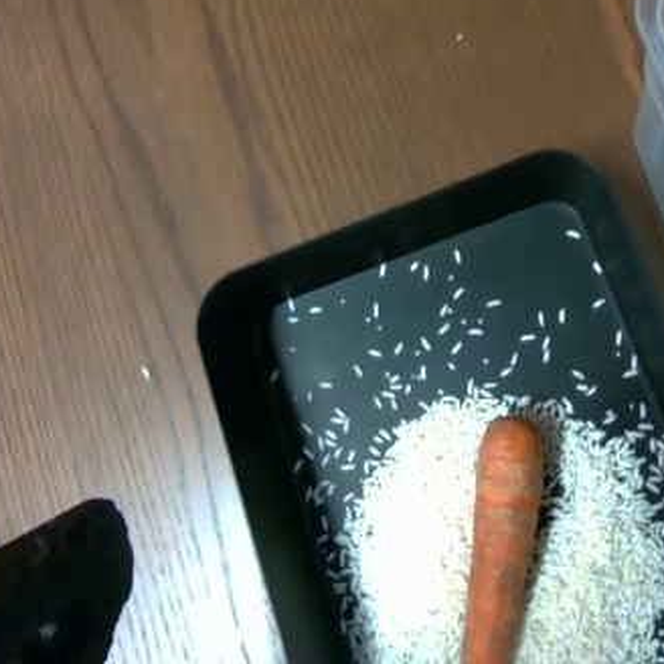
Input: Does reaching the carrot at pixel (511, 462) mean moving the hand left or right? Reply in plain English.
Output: right
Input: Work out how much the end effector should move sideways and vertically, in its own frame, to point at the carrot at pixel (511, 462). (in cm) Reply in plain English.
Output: In the gripper frame, pointing the fingers straight at the carrot at pixel (511, 462) calls for a shift of 3.2 centimeters to the right and 10.4 centimeters down.
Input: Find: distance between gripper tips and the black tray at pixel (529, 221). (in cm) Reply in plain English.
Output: About 22.9 centimeters from the black tray at pixel (529, 221).
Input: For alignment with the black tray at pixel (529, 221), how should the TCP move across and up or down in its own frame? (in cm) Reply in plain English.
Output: The in-plane displacement from the gripper axis to the black tray at pixel (529, 221) amounts to 4.6 centimeters to the right and 3.0 centimeters down.
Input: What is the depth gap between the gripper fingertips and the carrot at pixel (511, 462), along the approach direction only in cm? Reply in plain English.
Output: Roughly 14.0 centimeters.
